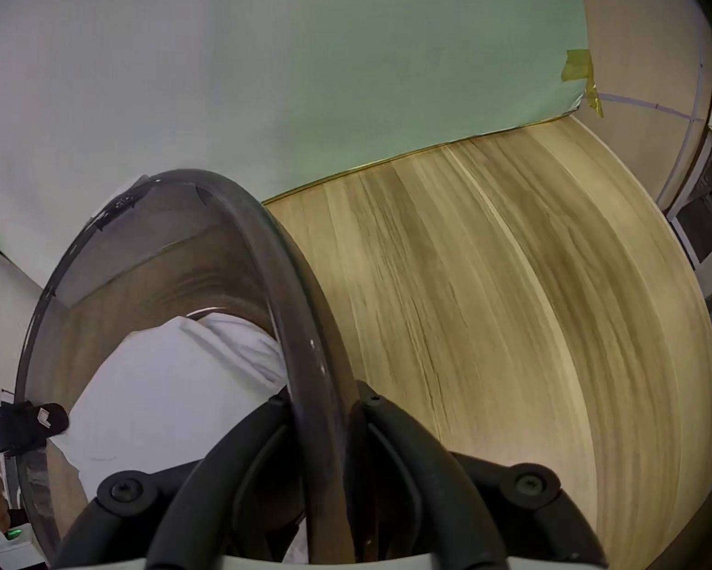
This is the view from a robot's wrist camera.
The surface at x=545, y=264 and the surface at x=344, y=167: which is further from the camera?
(A) the surface at x=344, y=167 (B) the surface at x=545, y=264
Answer: A
Quick check: how far is the surface at x=442, y=63 from the surface at x=267, y=85?
(A) 4.0 centimetres (B) 11.4 centimetres (C) 19.1 centimetres (D) 6.8 centimetres
Answer: C
From where the camera stands, is the surface at x=439, y=159 or the surface at x=267, y=85 closer?
(A) the surface at x=439, y=159 (B) the surface at x=267, y=85
Answer: B
Which is farther out, the surface at x=269, y=188 or the surface at x=495, y=364?
(A) the surface at x=495, y=364 (B) the surface at x=269, y=188
Answer: B
Say the depth of the surface at x=442, y=63.
(A) 20.6 centimetres (B) 9.8 centimetres
Answer: A
Tell me how far it is between the surface at x=545, y=264 and the surface at x=269, y=188.
(A) 16.1 centimetres (B) 4.1 centimetres (C) 8.1 centimetres (D) 31.8 centimetres
Answer: D
